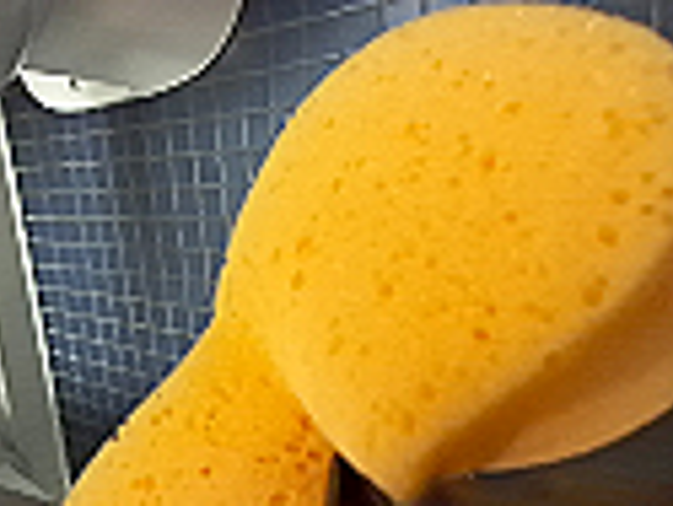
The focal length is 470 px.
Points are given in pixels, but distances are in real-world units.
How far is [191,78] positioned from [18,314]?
0.721 m

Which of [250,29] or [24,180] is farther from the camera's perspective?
[24,180]

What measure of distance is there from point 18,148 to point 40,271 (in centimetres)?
27.4

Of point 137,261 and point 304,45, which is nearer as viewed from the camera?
point 304,45

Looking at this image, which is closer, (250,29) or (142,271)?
(250,29)

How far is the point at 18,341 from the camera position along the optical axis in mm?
1018

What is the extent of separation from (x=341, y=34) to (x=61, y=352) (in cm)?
92.7

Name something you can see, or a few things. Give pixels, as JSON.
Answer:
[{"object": "sponge", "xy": [476, 255]}]

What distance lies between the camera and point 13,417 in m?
1.012

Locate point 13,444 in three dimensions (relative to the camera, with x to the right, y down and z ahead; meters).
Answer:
(-0.747, 0.443, 1.015)

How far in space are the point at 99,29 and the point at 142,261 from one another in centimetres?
41.8

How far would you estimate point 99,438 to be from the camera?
1030 mm

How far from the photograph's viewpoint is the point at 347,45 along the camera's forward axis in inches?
22.86

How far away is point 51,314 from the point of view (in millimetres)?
1021

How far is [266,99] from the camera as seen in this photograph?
65.4cm

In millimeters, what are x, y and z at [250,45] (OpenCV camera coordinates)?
(-121, -290, 650)

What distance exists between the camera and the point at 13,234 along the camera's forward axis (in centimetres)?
99.5

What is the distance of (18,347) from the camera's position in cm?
101.8
